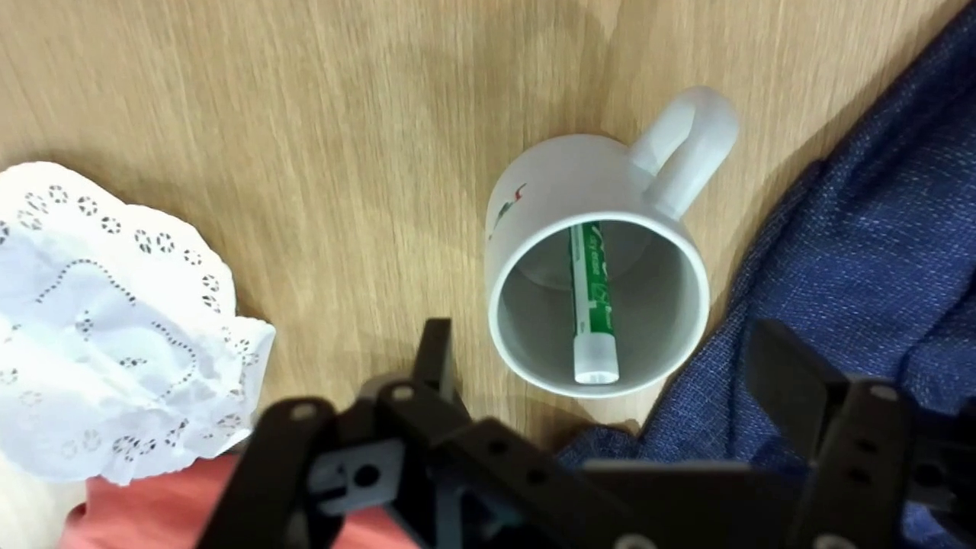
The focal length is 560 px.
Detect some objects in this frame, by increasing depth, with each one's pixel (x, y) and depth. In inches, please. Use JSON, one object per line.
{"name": "white mug", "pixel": [639, 194], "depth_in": 8.3}
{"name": "green and white marker", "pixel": [595, 352], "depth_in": 8.4}
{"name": "dark blue cloth", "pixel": [869, 256], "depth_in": 11.7}
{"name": "white lace doily", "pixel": [126, 354], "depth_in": 13.2}
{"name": "red cloth", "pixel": [170, 511], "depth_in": 14.5}

